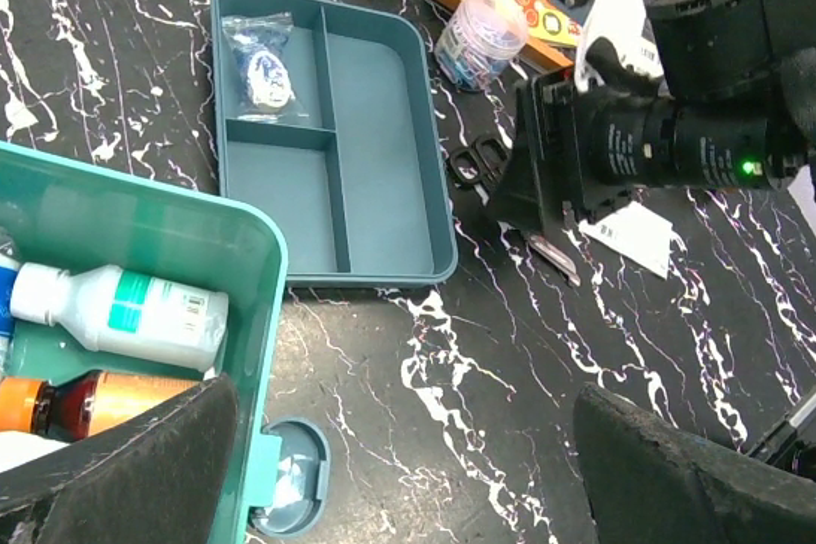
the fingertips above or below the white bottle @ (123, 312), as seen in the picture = below
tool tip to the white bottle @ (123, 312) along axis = 4 inches
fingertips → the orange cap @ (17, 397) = 8 inches
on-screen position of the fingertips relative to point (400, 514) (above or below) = above
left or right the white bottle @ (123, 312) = left
